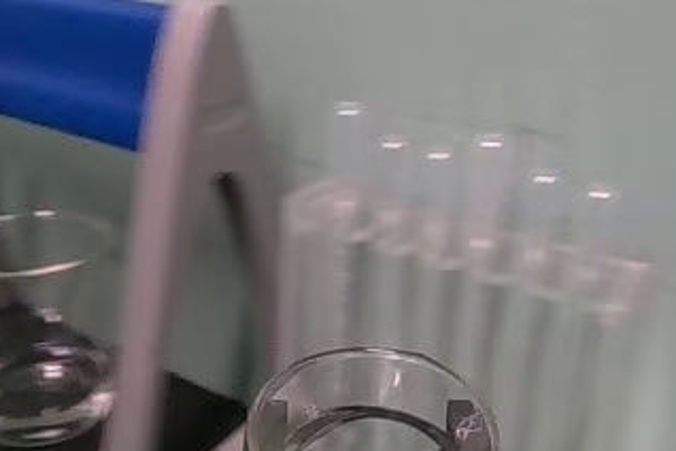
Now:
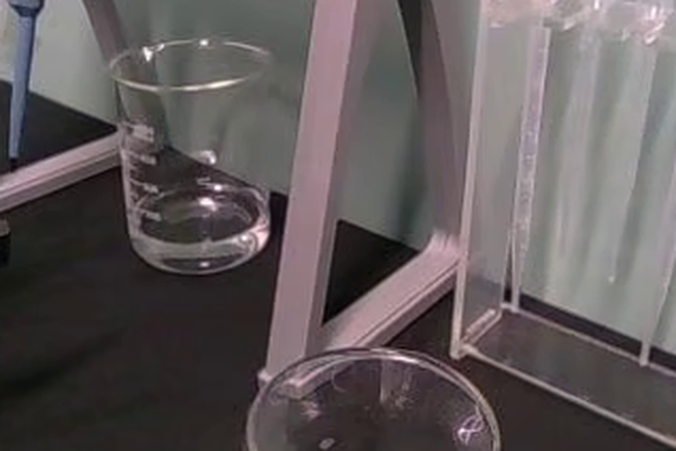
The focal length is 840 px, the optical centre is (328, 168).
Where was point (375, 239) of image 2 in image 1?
[211, 405]
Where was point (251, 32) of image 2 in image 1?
[97, 198]
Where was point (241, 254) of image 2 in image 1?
[82, 419]
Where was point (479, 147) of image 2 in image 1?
[292, 337]
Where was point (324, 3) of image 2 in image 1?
[142, 214]
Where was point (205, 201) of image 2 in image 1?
[46, 366]
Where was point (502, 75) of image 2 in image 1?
[311, 272]
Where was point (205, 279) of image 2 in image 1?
out of view
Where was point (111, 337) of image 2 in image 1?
out of view
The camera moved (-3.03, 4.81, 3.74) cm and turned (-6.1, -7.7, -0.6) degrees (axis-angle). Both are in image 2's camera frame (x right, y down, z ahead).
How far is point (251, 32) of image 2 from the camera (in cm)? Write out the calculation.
Same point in image 1: (97, 198)
Lens distortion: small
With the camera's turn undone = (97, 198) rotated by (6.1, 7.7, 0.6) degrees = (215, 107)
Shift in y = 107 - 32 = 75 px
Pixels from centre = 107 - 168 = -61 px
Depth = (focal length * move down - pixels from centre * move ahead) / shift = (840 * 4.81 - (-61) * 3.74) / 75 = (4040.4 - (-228.14)) / 75 = 4268.54 / 75 = 56.9 cm
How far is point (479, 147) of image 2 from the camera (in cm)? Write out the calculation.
Same point in image 1: (292, 337)
Lens distortion: small
With the camera's turn undone = (292, 337) rotated by (6.1, 7.7, 0.6) degrees = (404, 246)
Shift in y = 246 - 147 = 99 px
Pixels from centre = 246 - 168 = 78 px
Depth = (focal length * move down - pixels from centre * move ahead) / shift = (840 * 4.81 - 78 * 3.74) / 99 = (4040.4 - 291.72) / 99 = 3748.68 / 99 = 37.9 cm
